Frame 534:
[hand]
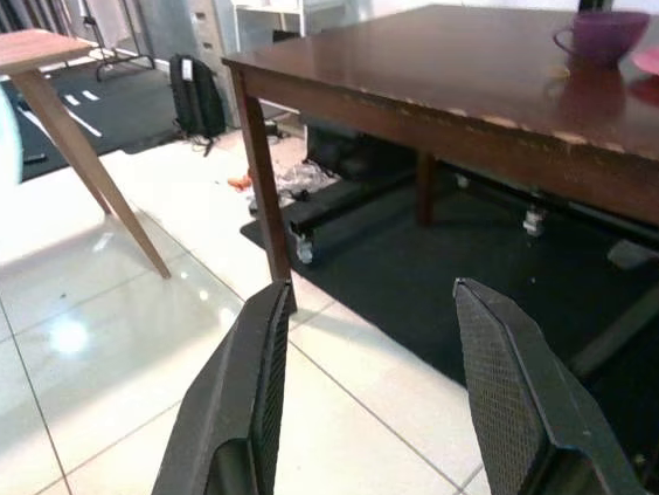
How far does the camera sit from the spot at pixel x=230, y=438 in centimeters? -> 6.7 cm
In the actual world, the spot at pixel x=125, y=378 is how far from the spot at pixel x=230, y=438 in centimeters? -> 117.3 cm
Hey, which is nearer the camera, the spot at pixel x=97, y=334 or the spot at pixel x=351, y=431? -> the spot at pixel x=351, y=431
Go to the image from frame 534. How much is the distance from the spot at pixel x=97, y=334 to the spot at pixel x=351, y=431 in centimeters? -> 73.2 cm
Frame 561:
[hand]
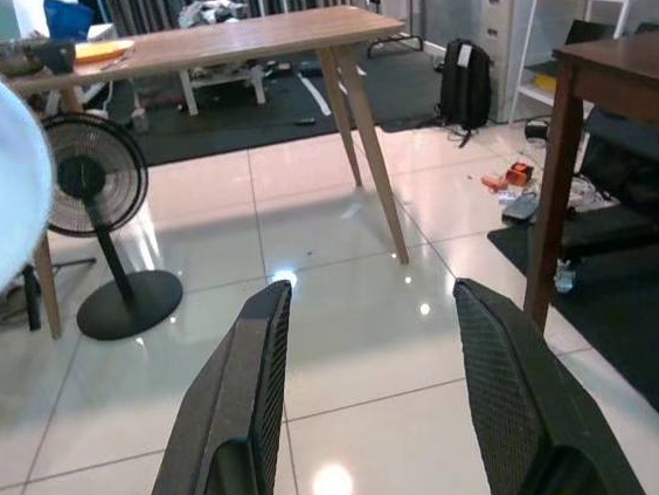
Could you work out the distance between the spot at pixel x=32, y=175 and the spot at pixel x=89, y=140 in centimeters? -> 110.4 cm
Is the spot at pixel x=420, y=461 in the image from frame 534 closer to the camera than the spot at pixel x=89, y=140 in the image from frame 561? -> yes
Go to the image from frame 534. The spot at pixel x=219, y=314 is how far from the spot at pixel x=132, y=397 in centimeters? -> 29.3 cm
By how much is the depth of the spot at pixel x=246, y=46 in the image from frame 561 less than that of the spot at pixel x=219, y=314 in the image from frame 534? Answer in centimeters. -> 19.9 cm
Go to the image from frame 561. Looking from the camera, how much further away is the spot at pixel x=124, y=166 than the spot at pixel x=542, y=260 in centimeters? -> 18.4 cm
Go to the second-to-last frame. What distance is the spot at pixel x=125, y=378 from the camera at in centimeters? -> 110.7 cm
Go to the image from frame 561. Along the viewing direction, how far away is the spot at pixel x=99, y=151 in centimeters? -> 116.1 cm
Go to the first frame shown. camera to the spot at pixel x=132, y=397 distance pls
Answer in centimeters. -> 106.0 cm
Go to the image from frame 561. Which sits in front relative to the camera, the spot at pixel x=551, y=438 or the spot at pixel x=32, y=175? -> the spot at pixel x=551, y=438
